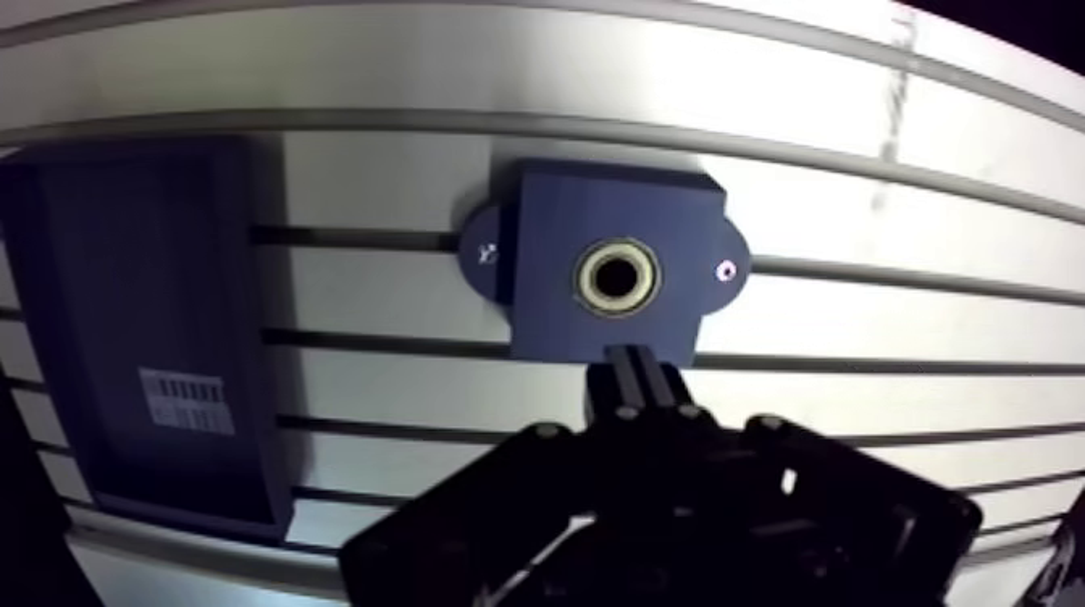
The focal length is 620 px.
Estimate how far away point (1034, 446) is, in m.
0.314
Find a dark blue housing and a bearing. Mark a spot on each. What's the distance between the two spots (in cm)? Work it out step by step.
Dark blue housing: pixel (549, 226), depth: about 22.0 cm
Bearing: pixel (619, 278), depth: about 23.0 cm
Offset across the image: about 3.2 cm
Depth offset = 23.0 - 22.0 = 1.0 cm
Distance = sqrt(offset across the image^2 + depth offset^2) = sqrt(3.2^2 + 1.0^2) = 3.4 cm
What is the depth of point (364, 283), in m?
0.257
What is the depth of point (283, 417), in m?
0.297
